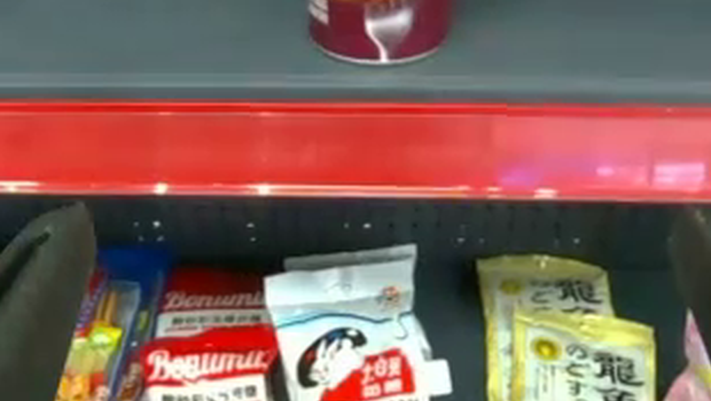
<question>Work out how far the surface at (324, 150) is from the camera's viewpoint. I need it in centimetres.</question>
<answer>I'd estimate 32.0 centimetres.</answer>
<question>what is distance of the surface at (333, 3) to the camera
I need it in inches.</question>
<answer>Its depth is about 12.6 inches.</answer>
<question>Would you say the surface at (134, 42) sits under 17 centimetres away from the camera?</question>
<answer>no</answer>
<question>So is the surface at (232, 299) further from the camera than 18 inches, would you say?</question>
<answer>yes</answer>
